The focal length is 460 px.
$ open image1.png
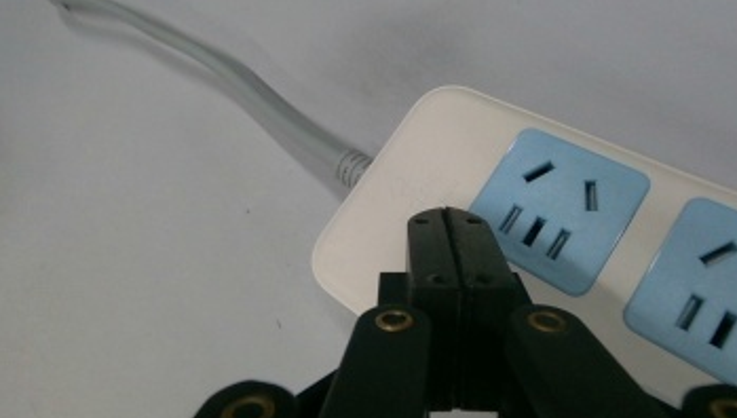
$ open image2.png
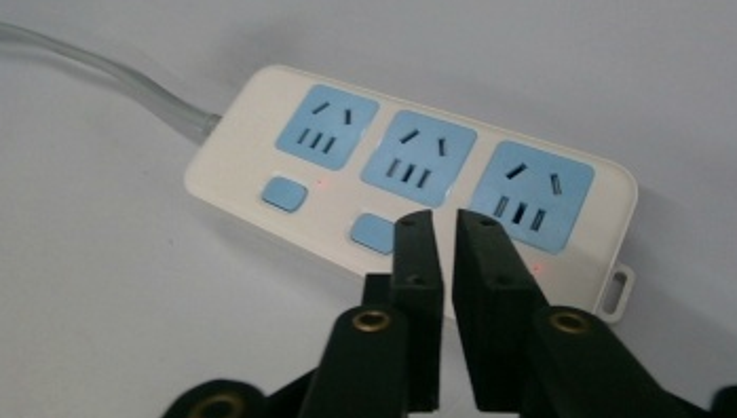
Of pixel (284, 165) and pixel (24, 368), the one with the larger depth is pixel (24, 368).
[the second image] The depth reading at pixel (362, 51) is 23 cm.
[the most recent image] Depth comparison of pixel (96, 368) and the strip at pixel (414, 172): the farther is pixel (96, 368).
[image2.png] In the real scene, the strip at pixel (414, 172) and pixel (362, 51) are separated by 10 cm, point to point.
